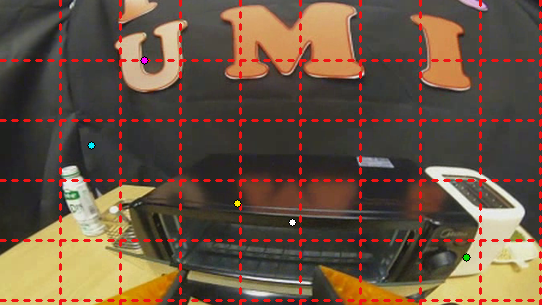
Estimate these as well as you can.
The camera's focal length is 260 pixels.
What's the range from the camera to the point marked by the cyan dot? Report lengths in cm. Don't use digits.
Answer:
ninety-eight centimetres
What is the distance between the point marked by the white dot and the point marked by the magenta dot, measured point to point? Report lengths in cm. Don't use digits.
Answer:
eighty-four centimetres
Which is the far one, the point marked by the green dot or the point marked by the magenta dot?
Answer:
the point marked by the magenta dot
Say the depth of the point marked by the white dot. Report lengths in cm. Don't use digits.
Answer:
twenty-three centimetres
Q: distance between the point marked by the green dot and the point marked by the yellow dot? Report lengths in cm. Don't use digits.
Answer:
thirty-four centimetres
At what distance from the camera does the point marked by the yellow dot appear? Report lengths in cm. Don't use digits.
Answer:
twenty-seven centimetres
